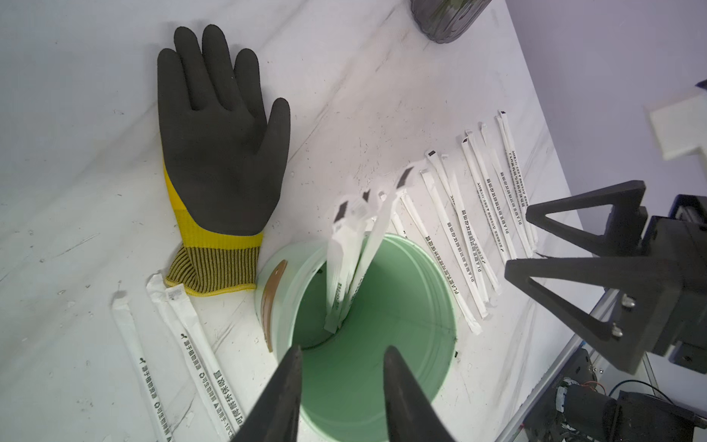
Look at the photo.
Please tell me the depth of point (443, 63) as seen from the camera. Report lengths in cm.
~41.1 centimetres
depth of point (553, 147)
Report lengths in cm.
~53.4 centimetres
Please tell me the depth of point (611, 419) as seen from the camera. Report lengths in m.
~0.364 metres
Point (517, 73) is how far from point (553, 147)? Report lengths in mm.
~158 millimetres
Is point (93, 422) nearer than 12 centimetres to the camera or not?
no
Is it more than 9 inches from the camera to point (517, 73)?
yes
